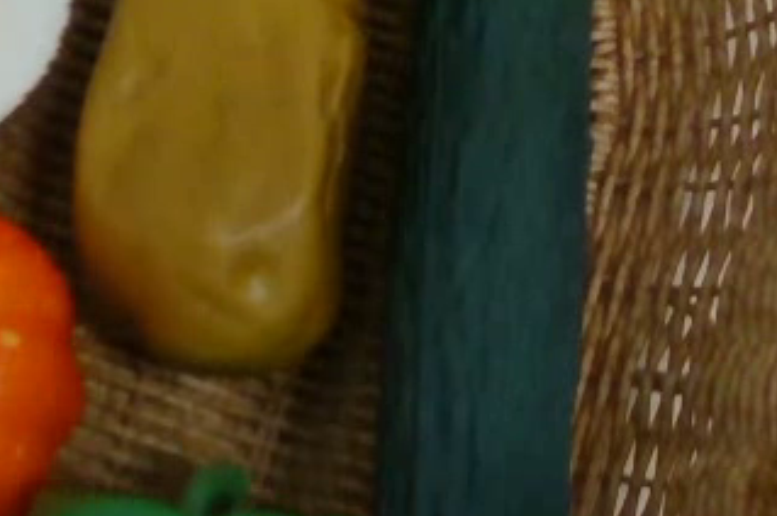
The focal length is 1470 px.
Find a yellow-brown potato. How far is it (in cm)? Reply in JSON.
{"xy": [232, 66], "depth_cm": 28.1}
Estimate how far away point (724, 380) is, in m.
0.290
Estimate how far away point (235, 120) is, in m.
0.279
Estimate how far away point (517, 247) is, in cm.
27.3
